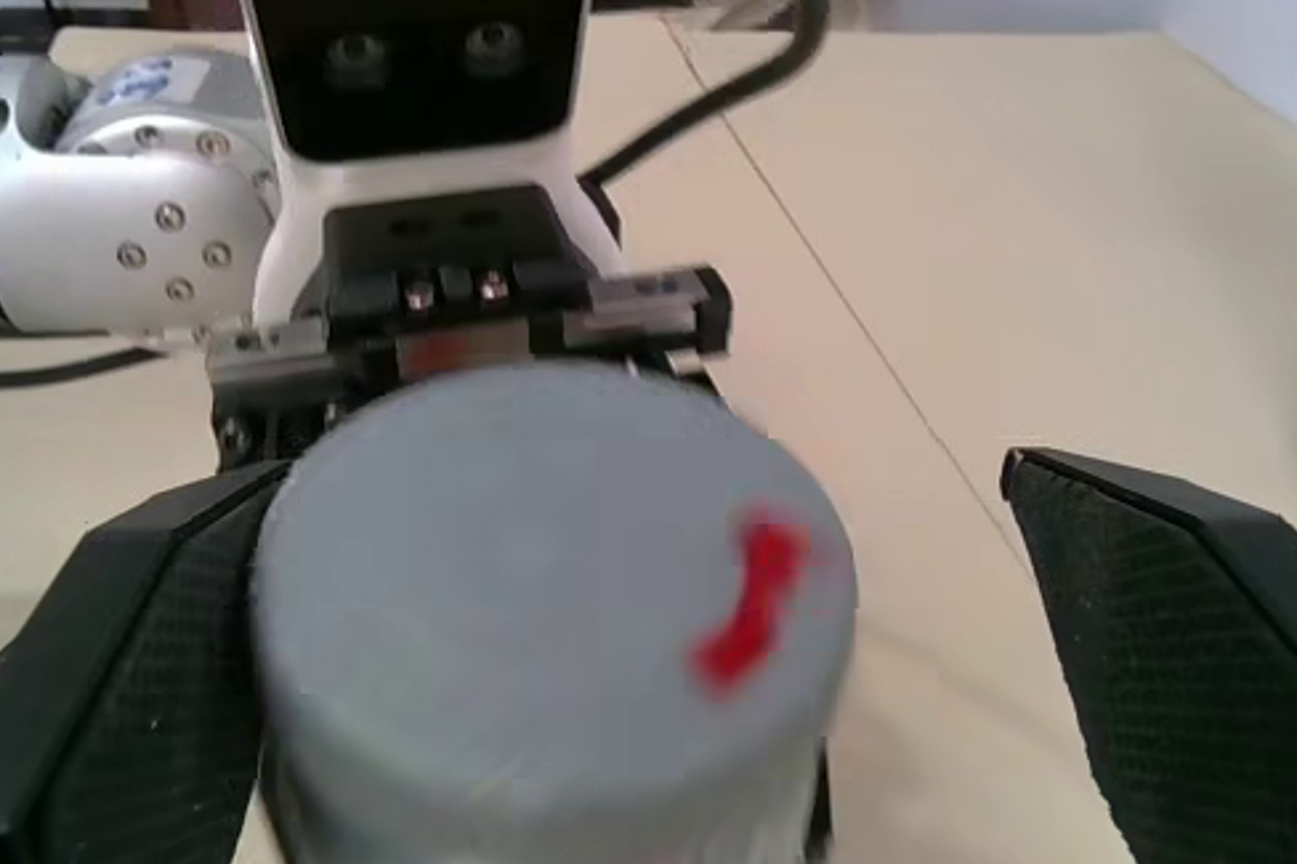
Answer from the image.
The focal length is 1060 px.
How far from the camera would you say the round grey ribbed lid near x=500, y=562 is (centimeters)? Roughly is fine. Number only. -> 8
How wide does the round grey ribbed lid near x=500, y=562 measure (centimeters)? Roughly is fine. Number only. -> 5
